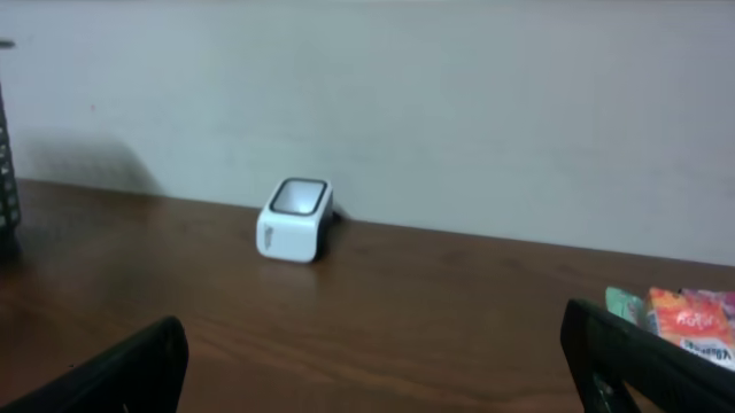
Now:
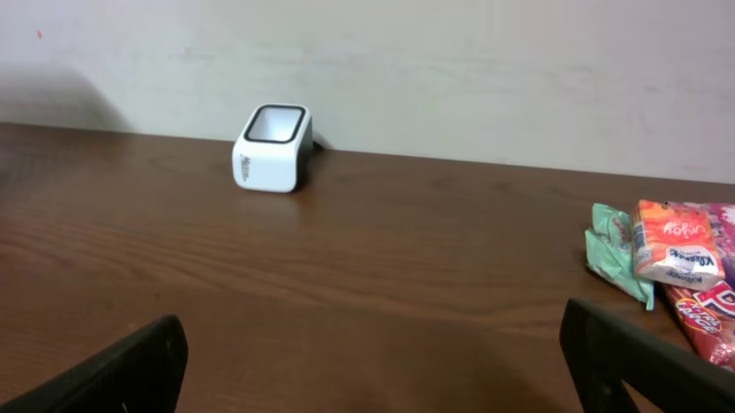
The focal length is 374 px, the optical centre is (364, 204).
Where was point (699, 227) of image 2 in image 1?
[713, 319]
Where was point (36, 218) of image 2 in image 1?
[70, 280]
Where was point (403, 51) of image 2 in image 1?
[420, 132]
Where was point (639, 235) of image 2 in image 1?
[652, 324]
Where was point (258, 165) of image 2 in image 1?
[281, 236]
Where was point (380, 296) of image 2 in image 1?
[395, 376]
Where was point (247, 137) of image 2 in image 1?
[272, 207]
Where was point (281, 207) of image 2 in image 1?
[300, 277]
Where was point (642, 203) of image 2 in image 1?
[653, 291]
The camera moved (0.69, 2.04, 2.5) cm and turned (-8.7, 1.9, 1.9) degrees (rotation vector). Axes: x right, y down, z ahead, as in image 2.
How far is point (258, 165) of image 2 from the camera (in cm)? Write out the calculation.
Match in image 1: (281, 236)
Lens distortion: small
Corrected for the turn = (281, 236) rotated by (8.7, -1.9, -1.9) degrees = (268, 182)
Shift in y = 182 − 165 = 17 px
Pixels from centre = 182 − 204 = -22 px
Depth = (focal length × move down − pixels from centre × move ahead) ÷ shift = (374 × 2.04 − (-22) × 2.5) ÷ 17 = (762.96 − (-55)) ÷ 17 = 817.96 ÷ 17 = 48.1 cm
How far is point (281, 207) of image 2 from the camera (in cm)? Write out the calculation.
Match in image 1: (300, 277)
Lens distortion: small
Corrected for the turn = (300, 277) rotated by (8.7, -1.9, -1.9) degrees = (290, 222)
Shift in y = 222 − 207 = 15 px
Pixels from centre = 222 − 204 = 18 px
Depth = (focal length × move down − pixels from centre × move ahead) ÷ shift = (374 × 2.04 − 18 × 2.5) ÷ 15 = (762.96 − 45) ÷ 15 = 717.96 ÷ 15 = 47.9 cm
